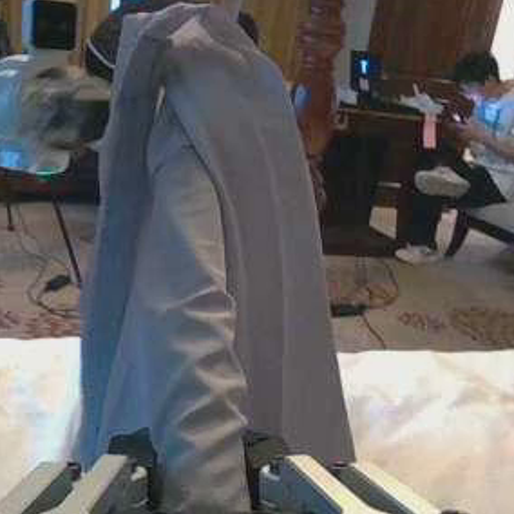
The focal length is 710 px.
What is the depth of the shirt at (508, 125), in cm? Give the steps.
Real span ≈ 57.8 cm
Edge pixels: (505, 196), (511, 87)
Span in the image = √((511 − 505)² + (196 − 87)²) = 109 px
Depth = focal length × real span ÷ span in the image = 710 × 57.8 ÷ 109 = 376.5 cm
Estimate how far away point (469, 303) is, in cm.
337.2
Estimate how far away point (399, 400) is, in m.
0.935
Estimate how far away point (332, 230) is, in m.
4.057
